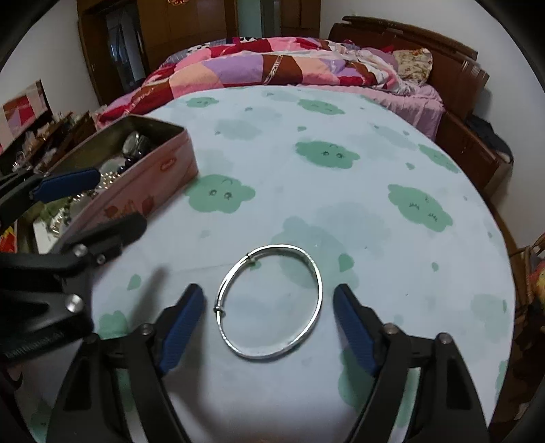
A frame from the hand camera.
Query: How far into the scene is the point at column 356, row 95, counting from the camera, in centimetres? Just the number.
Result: 29.2
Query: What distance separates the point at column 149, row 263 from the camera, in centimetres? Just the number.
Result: 13.4
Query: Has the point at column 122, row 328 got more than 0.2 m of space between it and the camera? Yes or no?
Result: No.
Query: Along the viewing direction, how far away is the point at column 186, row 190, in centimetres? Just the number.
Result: 17.7
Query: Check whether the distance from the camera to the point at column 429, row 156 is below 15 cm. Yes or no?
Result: No.
